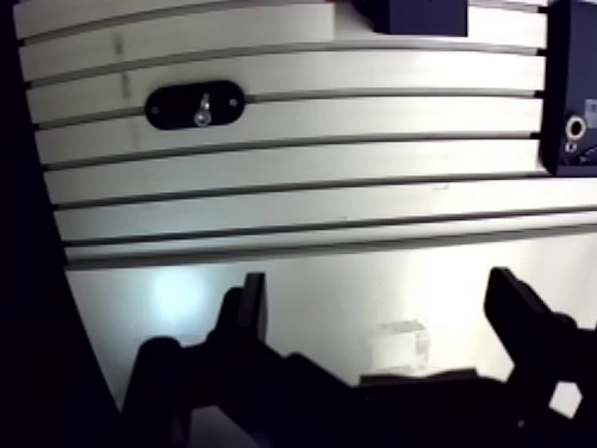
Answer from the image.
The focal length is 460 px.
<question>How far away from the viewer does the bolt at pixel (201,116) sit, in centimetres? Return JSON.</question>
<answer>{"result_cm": 41.4}</answer>
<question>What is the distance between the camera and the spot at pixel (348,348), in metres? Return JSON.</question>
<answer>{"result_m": 0.592}</answer>
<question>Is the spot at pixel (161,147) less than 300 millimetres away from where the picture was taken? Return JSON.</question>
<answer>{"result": false}</answer>
